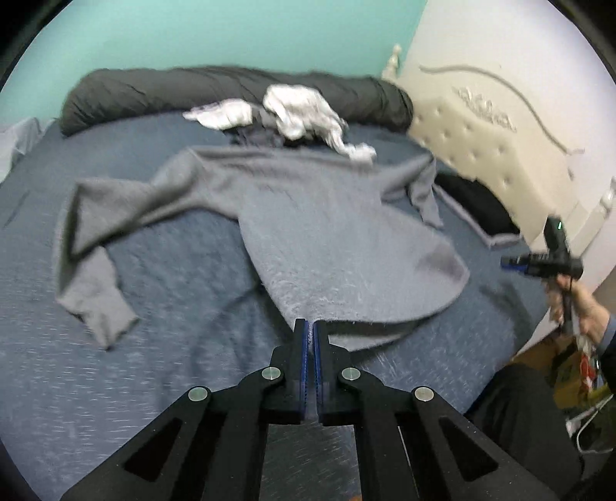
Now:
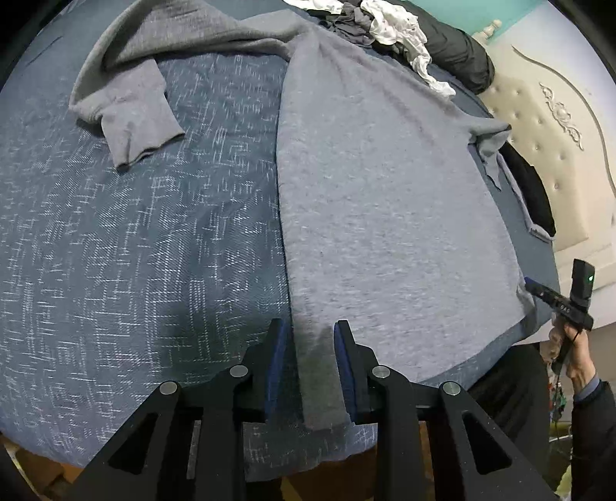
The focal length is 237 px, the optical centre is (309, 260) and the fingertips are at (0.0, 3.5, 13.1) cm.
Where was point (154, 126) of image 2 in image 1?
[119, 315]
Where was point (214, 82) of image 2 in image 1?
[148, 260]
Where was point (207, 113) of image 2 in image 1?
[150, 294]
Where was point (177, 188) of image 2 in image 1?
[144, 359]
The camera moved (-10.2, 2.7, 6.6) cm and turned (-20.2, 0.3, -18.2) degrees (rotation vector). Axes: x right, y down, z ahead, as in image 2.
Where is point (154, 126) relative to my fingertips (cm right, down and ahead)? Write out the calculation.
In image 1: (119, 315)
Lens distortion: too large to triangulate
Estimated depth ≈ 14.4 cm
Right of the camera ≈ -13.0 cm
Down from the camera ≈ -11.2 cm
From the fingertips = (right, down, depth) − fingertips = (-13.0, -11.2, 14.4) − (0.0, 3.5, 13.1) = (-13.0, -14.7, 1.3) cm
Would closing now pinch that exact spot? no
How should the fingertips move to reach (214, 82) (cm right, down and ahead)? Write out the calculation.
In image 1: (148, 260)
Lens distortion: too large to triangulate
Estimated depth ≈ 18.7 cm
Right of the camera ≈ -10.3 cm
Down from the camera ≈ -19.3 cm
From the fingertips = (right, down, depth) − fingertips = (-10.3, -19.3, 18.7) − (0.0, 3.5, 13.1) = (-10.3, -22.8, 5.6) cm
Would closing now pinch that exact spot? no
